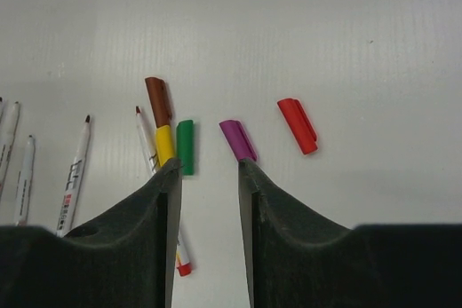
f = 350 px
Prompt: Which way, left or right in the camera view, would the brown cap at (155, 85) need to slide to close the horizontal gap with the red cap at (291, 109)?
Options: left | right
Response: right

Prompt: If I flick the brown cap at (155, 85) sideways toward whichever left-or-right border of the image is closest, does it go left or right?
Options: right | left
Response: left

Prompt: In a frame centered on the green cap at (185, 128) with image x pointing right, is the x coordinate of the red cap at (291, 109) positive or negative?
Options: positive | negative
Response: positive

